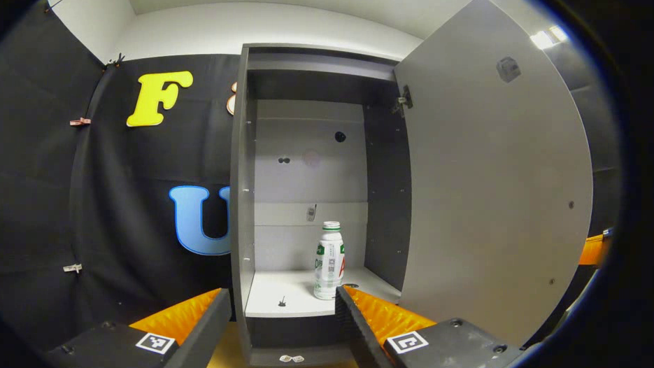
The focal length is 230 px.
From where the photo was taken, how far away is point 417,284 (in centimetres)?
38.8

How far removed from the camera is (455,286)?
29.1cm

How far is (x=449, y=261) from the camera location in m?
0.32

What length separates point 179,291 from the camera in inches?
25.28

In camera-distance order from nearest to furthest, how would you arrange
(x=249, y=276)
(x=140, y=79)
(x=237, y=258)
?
(x=237, y=258) < (x=249, y=276) < (x=140, y=79)

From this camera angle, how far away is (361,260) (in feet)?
2.25

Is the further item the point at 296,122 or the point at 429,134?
the point at 296,122

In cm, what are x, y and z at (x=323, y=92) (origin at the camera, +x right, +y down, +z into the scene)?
(0.0, -29.4, 59.2)

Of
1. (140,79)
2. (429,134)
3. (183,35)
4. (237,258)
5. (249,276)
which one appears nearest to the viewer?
(237,258)

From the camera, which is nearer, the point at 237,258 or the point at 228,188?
the point at 237,258

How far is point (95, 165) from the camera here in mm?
527

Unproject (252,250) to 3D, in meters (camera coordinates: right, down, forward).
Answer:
(-0.186, 0.196, 0.525)

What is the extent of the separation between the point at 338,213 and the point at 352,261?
18.9 centimetres

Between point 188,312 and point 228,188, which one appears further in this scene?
point 228,188

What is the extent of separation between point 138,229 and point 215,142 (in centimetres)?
49.9

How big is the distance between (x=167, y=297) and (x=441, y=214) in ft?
3.22

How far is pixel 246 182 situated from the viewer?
435 mm

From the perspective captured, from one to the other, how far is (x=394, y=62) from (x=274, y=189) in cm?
51.4

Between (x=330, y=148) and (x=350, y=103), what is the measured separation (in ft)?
0.65

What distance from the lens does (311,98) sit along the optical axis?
2.148 ft

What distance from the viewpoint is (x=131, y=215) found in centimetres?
59.9

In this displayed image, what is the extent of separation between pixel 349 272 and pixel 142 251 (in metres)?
0.77

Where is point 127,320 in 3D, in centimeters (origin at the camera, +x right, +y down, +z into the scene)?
(-85.7, 73.4, 51.9)
